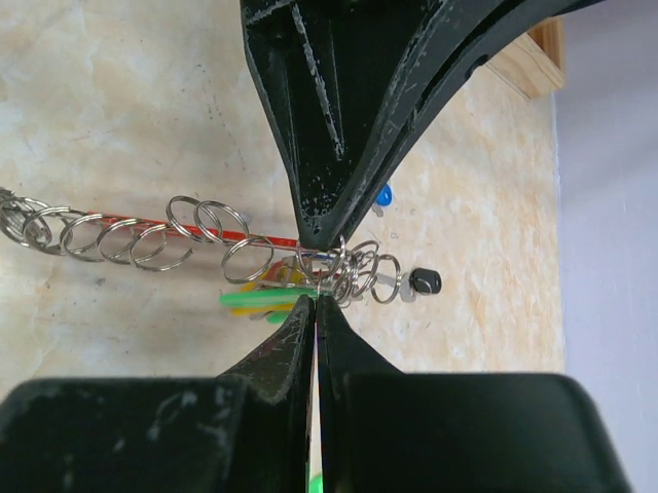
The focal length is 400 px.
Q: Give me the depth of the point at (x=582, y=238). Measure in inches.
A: 23.4
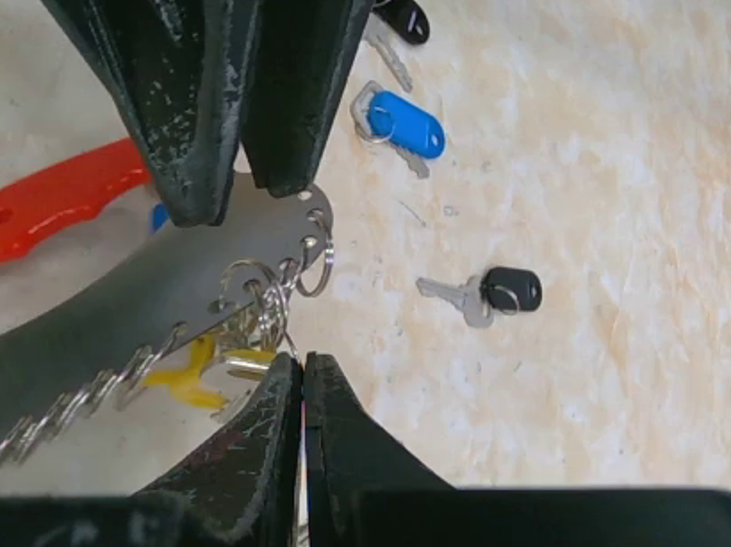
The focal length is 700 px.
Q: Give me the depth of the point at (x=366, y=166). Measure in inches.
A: 12.3
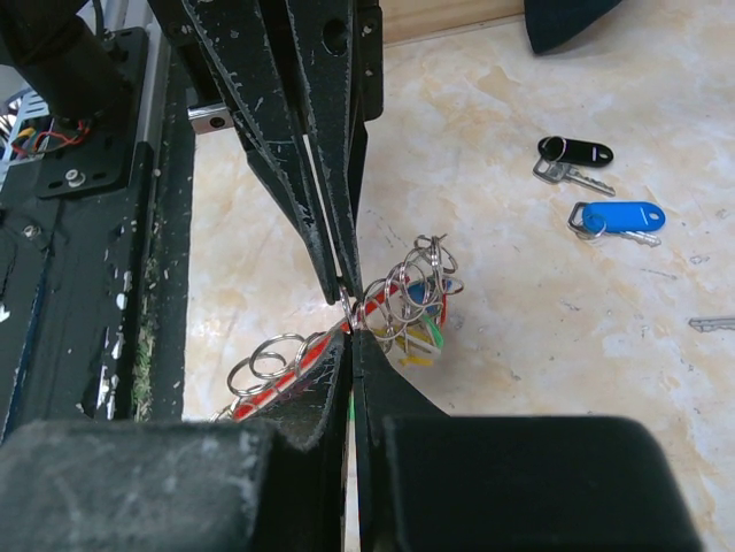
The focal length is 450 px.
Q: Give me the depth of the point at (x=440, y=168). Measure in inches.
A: 12.4
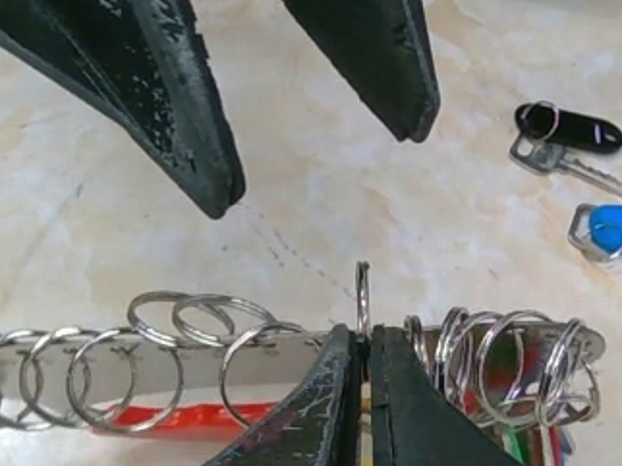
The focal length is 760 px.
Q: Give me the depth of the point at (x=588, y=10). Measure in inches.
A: 14.8
